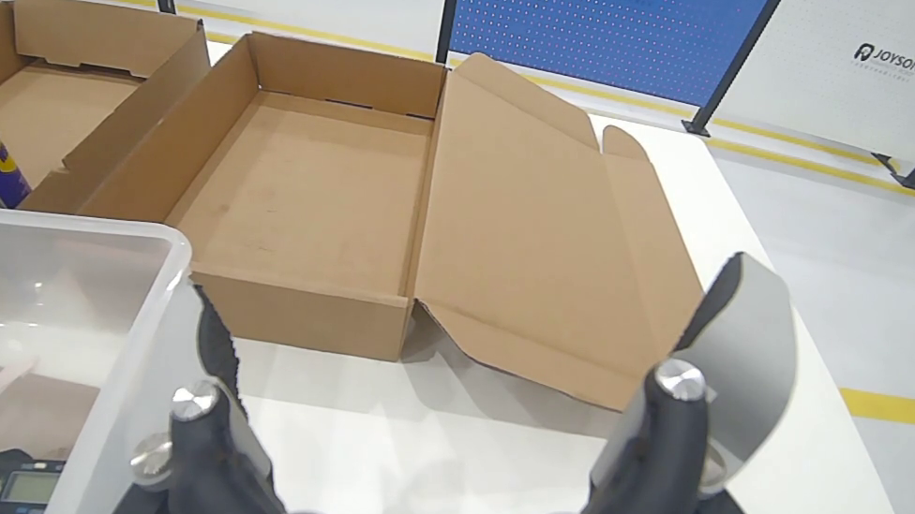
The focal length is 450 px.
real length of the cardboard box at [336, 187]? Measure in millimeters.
482 millimeters

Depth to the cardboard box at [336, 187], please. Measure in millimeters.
416 millimeters

